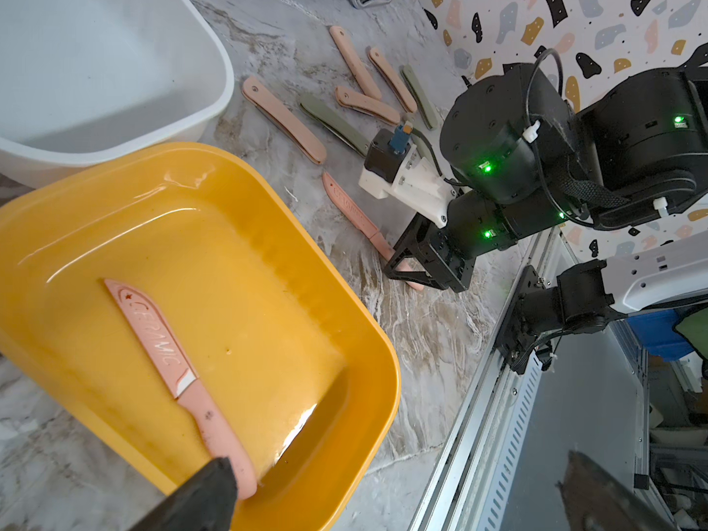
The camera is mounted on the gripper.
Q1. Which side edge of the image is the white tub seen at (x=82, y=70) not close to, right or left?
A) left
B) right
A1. B)

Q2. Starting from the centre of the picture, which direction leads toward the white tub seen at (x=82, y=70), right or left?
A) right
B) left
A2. B)

